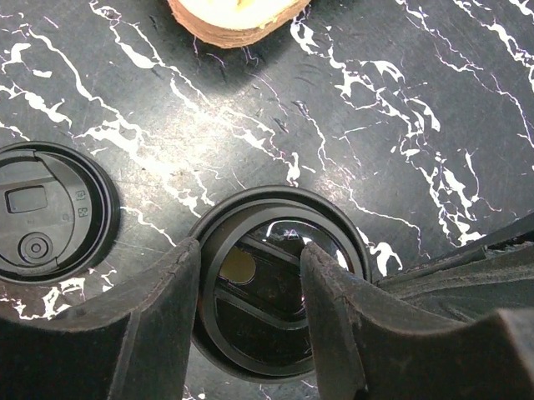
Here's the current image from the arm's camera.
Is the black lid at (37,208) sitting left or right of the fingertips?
Compared with the jaws, the black lid at (37,208) is off to the left.
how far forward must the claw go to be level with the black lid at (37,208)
Only counting the approach direction, the black lid at (37,208) is forward of the fingertip plane by 49 mm.
